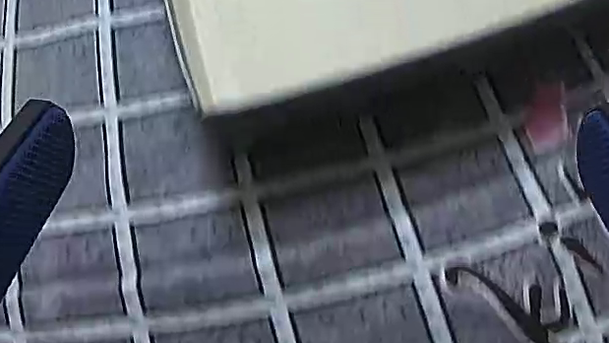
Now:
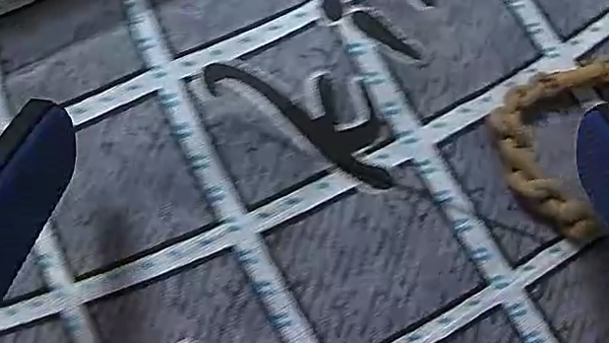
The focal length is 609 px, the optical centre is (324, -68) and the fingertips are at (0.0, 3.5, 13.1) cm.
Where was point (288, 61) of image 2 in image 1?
[512, 269]
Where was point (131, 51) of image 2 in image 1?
[391, 245]
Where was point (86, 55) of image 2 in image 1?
[350, 243]
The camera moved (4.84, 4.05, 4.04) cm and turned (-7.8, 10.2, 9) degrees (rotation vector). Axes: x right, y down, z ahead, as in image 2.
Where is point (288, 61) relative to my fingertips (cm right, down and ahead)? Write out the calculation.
In image 1: (512, 269)
Lens distortion: too large to triangulate
Depth ≈ 13.9 cm
Right of the camera = (x - centre x) * depth / focal length = (288 - 324) * 13.9 / 609 = -0.8 cm
Down from the camera = (y - centre y) * depth / focal length = (61 - (-68)) * 13.9 / 609 = 2.9 cm
Offset = (right, down, depth) - fingertips = (-0.8, 2.9, 13.9) - (0.0, 3.5, 13.1) = (-0.8, -0.6, 0.8) cm
If I closed now, would that point be between the fingertips? maybe
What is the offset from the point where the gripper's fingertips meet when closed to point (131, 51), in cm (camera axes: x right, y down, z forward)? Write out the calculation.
In image 1: (391, 245)
Lens distortion: too large to triangulate
Depth ≈ 14.0 cm
Right of the camera ≈ -4.7 cm
Down from the camera ≈ 2.9 cm
Offset = (right, down, depth) - fingertips = (-4.7, 2.9, 14.0) - (0.0, 3.5, 13.1) = (-4.7, -0.6, 0.9) cm
If I closed now, would that point be between the fingertips? maybe
